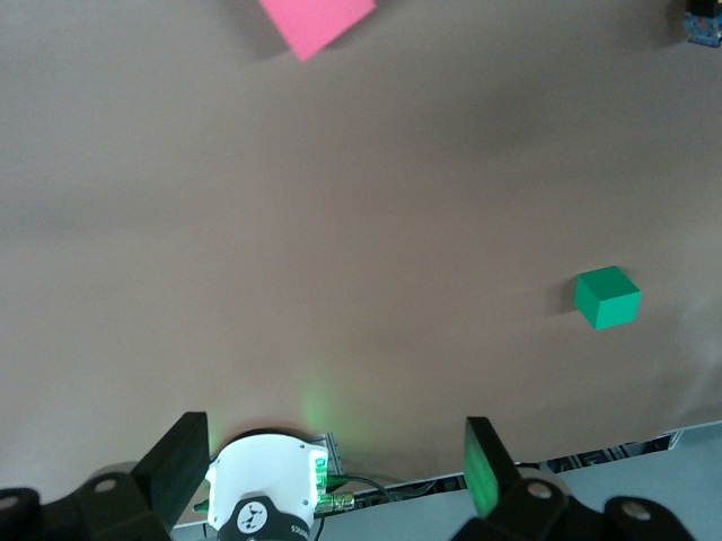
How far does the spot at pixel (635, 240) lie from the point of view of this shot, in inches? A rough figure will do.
Its depth is about 20 in.
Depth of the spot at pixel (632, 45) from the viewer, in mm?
I'd estimate 373 mm.
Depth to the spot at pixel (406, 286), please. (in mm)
The camera is 502 mm from the spot at pixel (406, 286).
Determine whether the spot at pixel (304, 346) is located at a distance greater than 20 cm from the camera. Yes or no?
Yes
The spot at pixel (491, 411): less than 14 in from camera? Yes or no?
No
